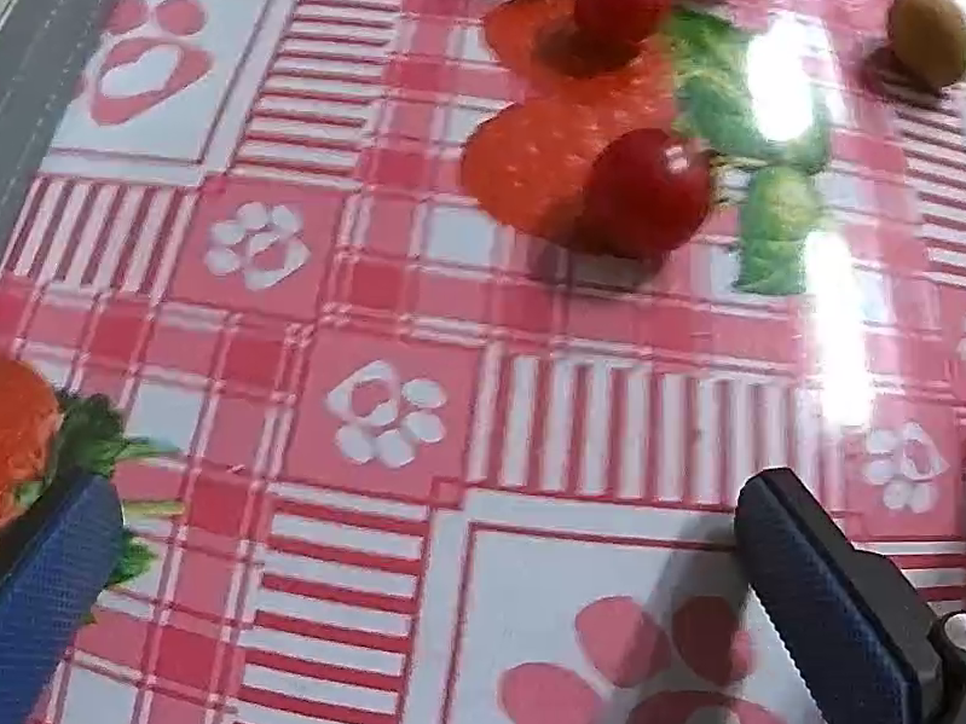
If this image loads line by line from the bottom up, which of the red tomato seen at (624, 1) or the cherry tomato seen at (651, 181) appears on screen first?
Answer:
the cherry tomato
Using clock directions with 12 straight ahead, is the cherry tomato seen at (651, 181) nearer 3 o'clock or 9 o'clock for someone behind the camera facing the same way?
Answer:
3 o'clock
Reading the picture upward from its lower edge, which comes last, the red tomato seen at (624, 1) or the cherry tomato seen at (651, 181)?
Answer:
the red tomato
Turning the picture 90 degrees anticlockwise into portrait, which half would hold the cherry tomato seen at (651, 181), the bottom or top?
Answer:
top
